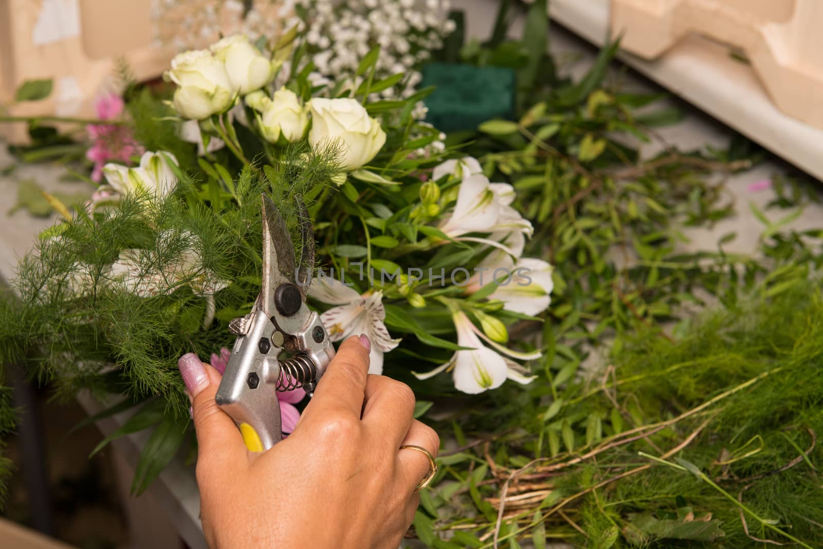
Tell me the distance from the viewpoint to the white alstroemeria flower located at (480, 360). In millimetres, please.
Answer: 634 millimetres.
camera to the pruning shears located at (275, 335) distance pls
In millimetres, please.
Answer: 552 millimetres.
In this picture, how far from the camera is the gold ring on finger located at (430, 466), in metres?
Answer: 0.566 metres.
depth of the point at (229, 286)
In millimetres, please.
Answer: 584 millimetres.
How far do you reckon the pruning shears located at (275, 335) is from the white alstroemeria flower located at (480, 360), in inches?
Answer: 5.5 inches.
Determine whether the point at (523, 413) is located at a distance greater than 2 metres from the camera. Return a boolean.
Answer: False
